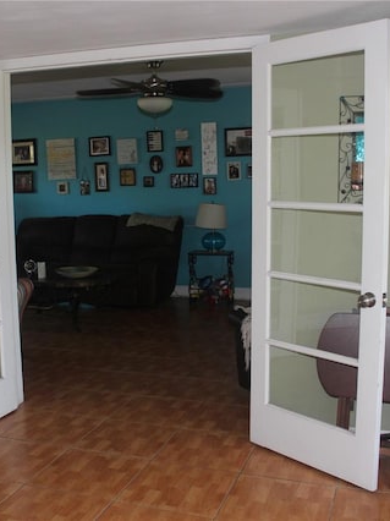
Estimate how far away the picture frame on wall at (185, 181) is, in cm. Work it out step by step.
Edges: (169, 181), (198, 180)
Physical size ≈ 35.1 cm
Apparent size = √((198 − 169)² + (181 − 180)²) = 29 px
Focal length ≈ 660 px
Depth = focal length × physical size / apparent size = 660 × 35.1 / 29 = 798.8 cm
